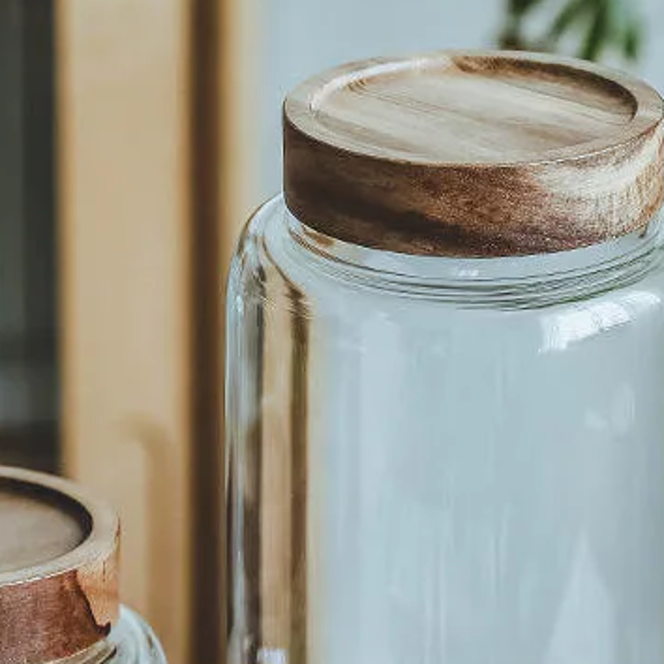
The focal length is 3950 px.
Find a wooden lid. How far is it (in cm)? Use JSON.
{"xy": [475, 154], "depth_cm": 97.9}
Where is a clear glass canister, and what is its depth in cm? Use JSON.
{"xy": [475, 550], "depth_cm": 109.4}
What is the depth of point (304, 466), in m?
1.087
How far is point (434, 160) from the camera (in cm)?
96.9
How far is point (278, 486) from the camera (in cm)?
108.9
